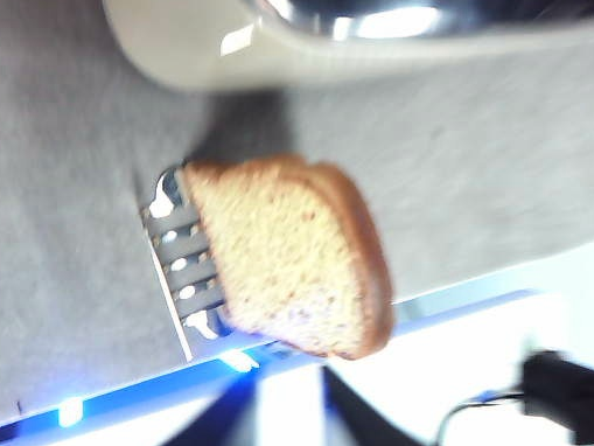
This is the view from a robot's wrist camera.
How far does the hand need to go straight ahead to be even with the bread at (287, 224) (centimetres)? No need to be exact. 15
